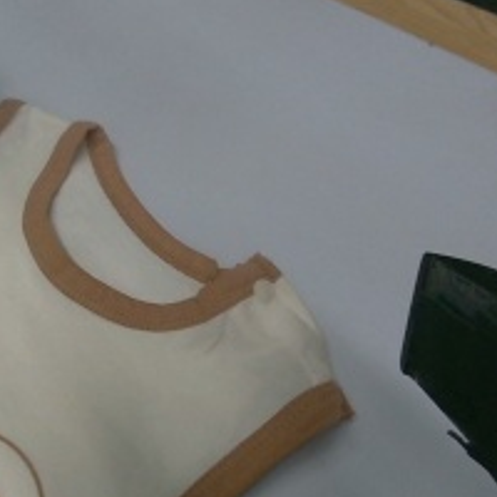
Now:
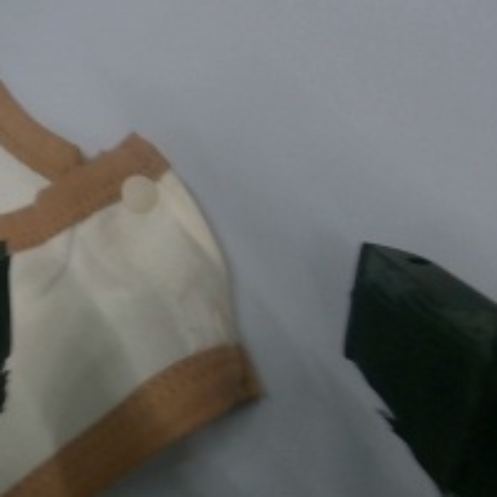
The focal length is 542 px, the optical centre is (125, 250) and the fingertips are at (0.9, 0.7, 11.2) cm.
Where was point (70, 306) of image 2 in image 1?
[229, 361]
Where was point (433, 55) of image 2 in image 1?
[438, 200]
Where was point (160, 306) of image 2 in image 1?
[290, 359]
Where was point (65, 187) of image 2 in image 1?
[216, 287]
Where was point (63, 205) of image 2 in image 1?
[217, 297]
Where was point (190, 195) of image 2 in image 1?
[294, 292]
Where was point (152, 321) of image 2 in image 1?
[286, 368]
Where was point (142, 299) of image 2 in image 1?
[277, 355]
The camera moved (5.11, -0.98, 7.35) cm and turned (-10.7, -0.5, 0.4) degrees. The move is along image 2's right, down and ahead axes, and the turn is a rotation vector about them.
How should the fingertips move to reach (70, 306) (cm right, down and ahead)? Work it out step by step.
Same point in image 1: (229, 361)
Lens distortion: small
With the camera's turn undone = (229, 361) rotated by (10.7, 0.5, -0.4) degrees = (232, 258)
Parallax in x = 232 − 70 = 162 px
Pixels from centre = 232 − 125 = 107 px
Depth = (focal length × move right − pixels from centre × move ahead) ÷ parallax = (542 × 5.11 − 107 × 7.35) ÷ 162 = (2769.62 − 786.45) ÷ 162 = 1983.17 ÷ 162 = 12.2 cm
Right of the camera = (x − centre x) × depth ÷ focal length = (70 − 125) × 12.2 ÷ 542 = -1.2 cm
Down from the camera = (y − centre y) × depth ÷ focal length = (306 − 250) × 12.2 ÷ 542 = 1.3 cm
From the fingertips = (right, down, depth) − fingertips = (-1.2, 1.3, 12.2) − (0.9, 0.7, 11.2) = (-2.1, 0.6, 1.0) cm
Between the fingers? maybe
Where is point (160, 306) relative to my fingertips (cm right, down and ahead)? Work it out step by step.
Same point in image 1: (290, 359)
Lens distortion: small
With the camera's turn undone = (290, 359) rotated by (10.7, 0.5, -0.4) degrees = (292, 255)
Parallax in x = 292 − 160 = 132 px
Pixels from centre = 292 − 125 = 167 px
Depth = (focal length × move right − pixels from centre × move ahead) ÷ parallax = (542 × 5.11 − 167 × 7.35) ÷ 132 = (2769.62 − 1227.45) ÷ 132 = 1542.17 ÷ 132 = 11.7 cm
Right of the camera = (x − centre x) × depth ÷ focal length = (160 − 125) × 11.7 ÷ 542 = 0.8 cm
Down from the camera = (y − centre y) × depth ÷ focal length = (306 − 250) × 11.7 ÷ 542 = 1.2 cm
From the fingertips = (right, down, depth) − fingertips = (0.8, 1.2, 11.7) − (0.9, 0.7, 11.2) = (-0.1, 0.5, 0.5) cm
Between the fingers? yes
